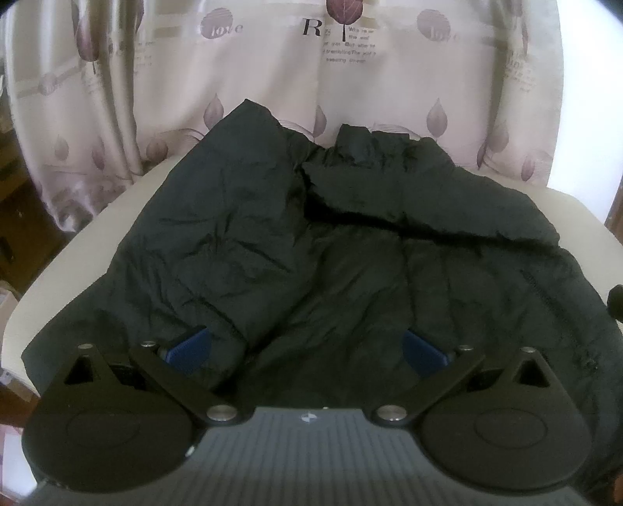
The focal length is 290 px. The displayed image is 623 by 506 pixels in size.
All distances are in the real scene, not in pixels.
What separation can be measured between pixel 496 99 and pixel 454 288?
1.824 ft

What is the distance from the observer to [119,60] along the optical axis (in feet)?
1.404

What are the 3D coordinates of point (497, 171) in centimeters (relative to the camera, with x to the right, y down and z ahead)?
(48.8, -22.6, 59.9)

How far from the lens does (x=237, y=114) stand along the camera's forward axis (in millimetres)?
261

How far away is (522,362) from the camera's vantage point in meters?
0.071

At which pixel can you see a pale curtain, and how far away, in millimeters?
[273,78], 542 millimeters

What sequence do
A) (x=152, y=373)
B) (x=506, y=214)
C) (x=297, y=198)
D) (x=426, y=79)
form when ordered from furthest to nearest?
1. (x=426, y=79)
2. (x=506, y=214)
3. (x=297, y=198)
4. (x=152, y=373)

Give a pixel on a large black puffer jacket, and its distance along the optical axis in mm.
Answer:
(319,241), 305 mm

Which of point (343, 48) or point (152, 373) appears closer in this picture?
point (152, 373)

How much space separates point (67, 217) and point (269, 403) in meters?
0.963

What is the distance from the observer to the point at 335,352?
20.1 cm

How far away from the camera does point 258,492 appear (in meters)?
0.037

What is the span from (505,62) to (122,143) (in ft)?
3.044

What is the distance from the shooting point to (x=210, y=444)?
0.048 meters

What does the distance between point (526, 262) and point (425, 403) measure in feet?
1.096

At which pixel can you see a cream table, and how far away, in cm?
(78, 265), 31.4 cm

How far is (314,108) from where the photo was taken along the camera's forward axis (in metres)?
0.578

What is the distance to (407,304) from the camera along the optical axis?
237 millimetres

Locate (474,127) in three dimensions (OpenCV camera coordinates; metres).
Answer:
(0.403, -0.319, 0.557)

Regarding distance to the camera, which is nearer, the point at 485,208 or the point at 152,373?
the point at 152,373
